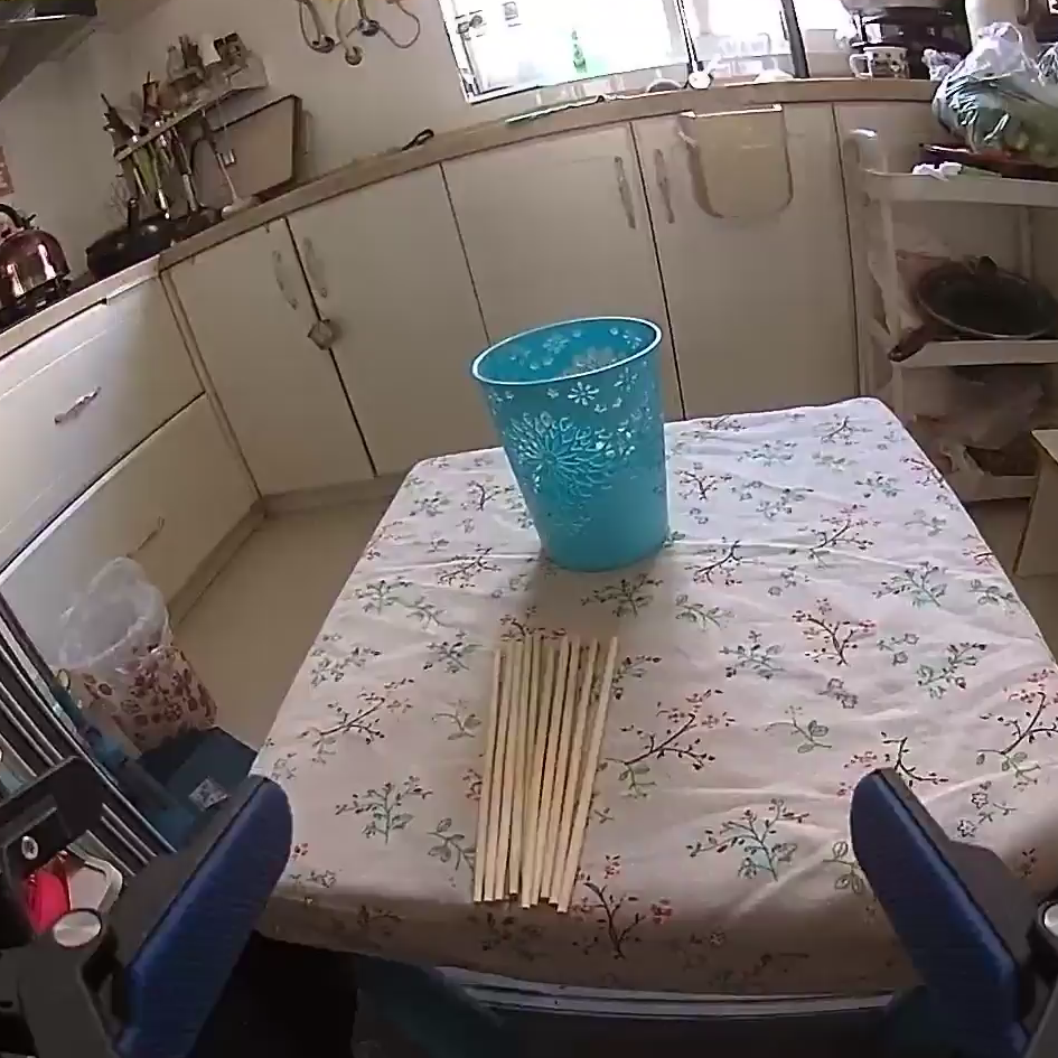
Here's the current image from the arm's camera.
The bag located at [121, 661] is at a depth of 94 cm.
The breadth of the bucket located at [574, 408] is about 11 cm.
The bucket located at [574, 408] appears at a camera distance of 42 cm.
